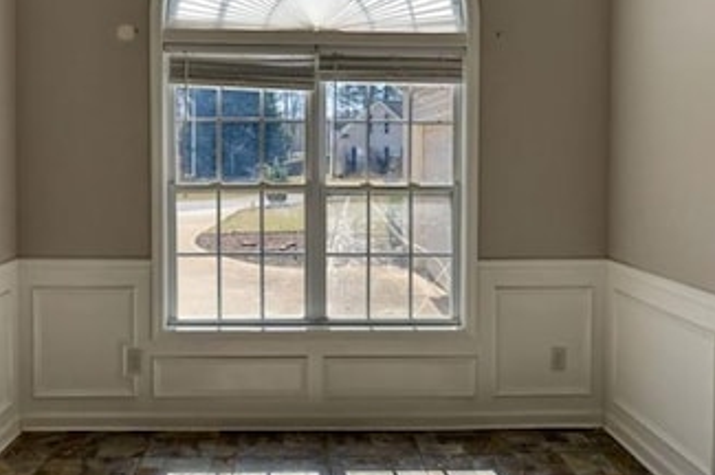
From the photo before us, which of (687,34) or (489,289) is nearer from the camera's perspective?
(687,34)

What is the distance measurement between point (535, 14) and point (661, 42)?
26.8 inches

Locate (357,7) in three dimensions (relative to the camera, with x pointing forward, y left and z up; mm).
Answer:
(3696, 2, 1185)

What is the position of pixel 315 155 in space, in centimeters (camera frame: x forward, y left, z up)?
(373, 22, 43)

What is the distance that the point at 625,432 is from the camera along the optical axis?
3.70 meters

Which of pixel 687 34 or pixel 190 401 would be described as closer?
pixel 687 34

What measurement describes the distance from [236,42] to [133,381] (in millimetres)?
1781

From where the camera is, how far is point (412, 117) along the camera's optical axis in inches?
149

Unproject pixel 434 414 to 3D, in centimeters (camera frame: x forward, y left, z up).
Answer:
(386, -38, -89)

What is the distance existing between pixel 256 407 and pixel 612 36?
2580 millimetres

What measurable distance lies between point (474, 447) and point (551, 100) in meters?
1.74

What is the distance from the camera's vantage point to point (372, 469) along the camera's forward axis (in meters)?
3.39

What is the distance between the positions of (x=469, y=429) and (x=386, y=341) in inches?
24.0

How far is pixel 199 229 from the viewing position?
3.75 meters

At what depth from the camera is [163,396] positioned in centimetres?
374

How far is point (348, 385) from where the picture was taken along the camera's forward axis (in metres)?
3.81

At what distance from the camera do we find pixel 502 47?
3.67 metres

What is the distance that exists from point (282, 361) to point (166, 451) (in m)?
0.69

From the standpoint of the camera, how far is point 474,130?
3.72 meters

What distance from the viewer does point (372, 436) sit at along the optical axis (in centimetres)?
375
